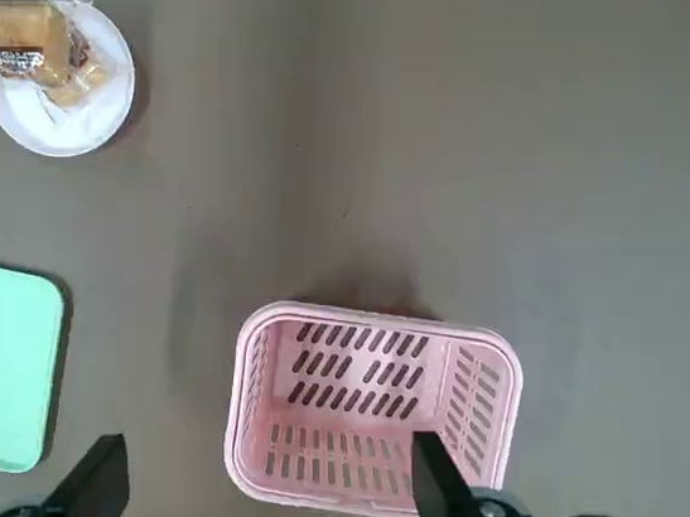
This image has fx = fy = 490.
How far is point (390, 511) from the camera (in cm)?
47.6
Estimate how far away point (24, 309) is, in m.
0.623
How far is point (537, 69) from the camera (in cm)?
57.3
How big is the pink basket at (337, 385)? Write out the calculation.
True size: about 27.6 cm
Opposite edges: (233, 395), (511, 433)
Size in pixels = sqrt((511 - 233)^2 + (433 - 395)^2) = 281 px
